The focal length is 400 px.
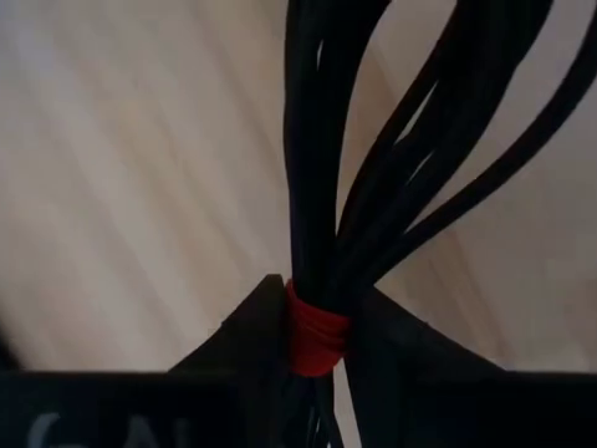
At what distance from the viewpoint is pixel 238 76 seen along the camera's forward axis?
0.161 metres

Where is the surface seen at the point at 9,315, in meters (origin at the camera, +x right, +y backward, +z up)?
(-0.188, -0.251, -0.059)

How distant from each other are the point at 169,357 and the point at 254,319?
0.518 ft

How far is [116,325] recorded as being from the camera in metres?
0.220

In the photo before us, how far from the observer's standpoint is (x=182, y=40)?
0.542 feet

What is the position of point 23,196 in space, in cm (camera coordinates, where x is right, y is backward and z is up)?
(-15.6, -21.9, 1.6)

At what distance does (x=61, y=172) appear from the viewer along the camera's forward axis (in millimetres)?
205

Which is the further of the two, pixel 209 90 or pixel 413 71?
pixel 209 90

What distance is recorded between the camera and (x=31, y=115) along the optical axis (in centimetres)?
20.2

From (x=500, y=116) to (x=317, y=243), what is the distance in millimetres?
90

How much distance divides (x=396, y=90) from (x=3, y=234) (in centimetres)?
23.7

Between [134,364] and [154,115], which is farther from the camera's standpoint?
[134,364]

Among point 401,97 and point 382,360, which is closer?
point 382,360

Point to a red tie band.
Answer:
(317, 335)

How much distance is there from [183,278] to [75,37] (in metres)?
0.123

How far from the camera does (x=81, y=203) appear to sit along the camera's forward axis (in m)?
0.206

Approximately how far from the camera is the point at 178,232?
0.190 m

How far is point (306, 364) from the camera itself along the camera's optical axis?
89 mm
